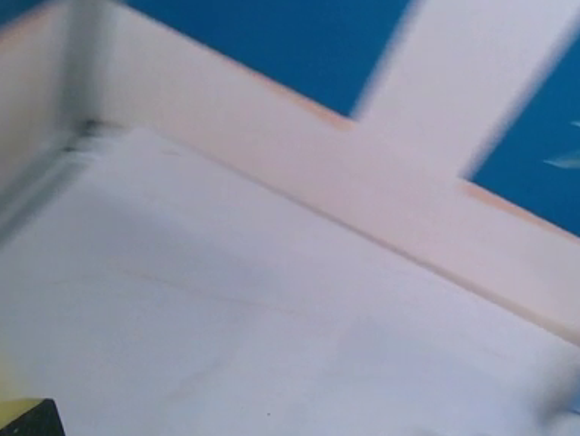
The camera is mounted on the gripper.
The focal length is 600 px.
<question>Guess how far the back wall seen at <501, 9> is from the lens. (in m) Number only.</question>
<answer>0.47</answer>
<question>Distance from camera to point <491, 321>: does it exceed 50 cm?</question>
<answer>Yes</answer>
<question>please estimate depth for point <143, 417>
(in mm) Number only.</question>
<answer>458</answer>
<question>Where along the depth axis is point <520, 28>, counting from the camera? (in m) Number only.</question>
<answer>0.48</answer>
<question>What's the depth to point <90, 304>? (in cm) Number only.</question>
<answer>51</answer>
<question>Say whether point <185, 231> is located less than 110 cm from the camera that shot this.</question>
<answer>Yes</answer>
